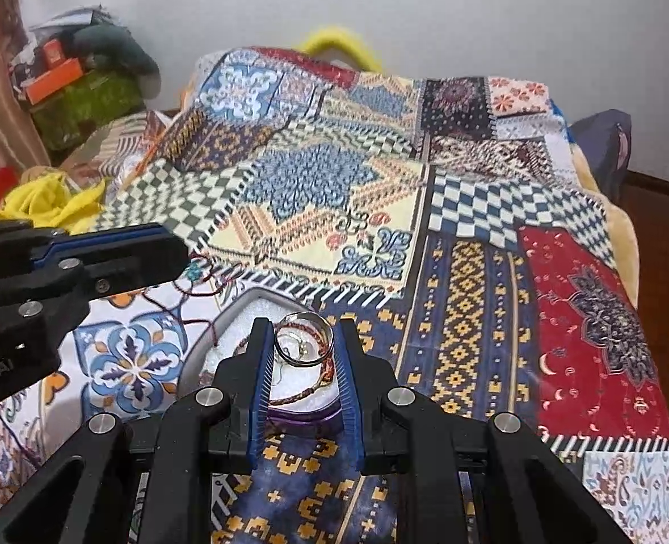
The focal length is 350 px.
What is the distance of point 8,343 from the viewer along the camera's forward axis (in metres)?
0.053

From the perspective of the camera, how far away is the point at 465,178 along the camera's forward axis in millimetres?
324

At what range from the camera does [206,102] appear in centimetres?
52.1

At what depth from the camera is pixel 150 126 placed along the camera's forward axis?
2.898ft

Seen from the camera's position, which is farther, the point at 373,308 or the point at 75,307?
the point at 373,308

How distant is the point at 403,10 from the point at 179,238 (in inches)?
52.16

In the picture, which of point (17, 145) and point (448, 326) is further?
point (17, 145)

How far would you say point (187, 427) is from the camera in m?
0.067

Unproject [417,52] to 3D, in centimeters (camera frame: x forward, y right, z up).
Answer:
(112.3, 33.8, 82.1)

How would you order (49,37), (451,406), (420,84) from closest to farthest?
(451,406), (420,84), (49,37)

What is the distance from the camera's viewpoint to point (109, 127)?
963mm

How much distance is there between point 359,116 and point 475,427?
53.4 cm

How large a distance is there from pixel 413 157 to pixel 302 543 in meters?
0.489

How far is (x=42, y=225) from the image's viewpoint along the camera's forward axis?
47.0 centimetres

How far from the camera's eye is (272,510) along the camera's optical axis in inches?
6.01

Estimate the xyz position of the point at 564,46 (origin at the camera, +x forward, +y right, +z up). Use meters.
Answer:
(0.905, 0.905, 0.810)

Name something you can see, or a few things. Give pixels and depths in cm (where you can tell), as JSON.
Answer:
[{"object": "heart-shaped jewelry box", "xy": [219, 330], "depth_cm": 21.3}, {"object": "silver ring", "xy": [304, 339]}, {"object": "patchwork bedspread", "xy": [451, 265], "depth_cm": 25.6}, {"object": "dark red cord", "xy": [196, 288]}]

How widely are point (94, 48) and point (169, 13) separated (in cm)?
38.3
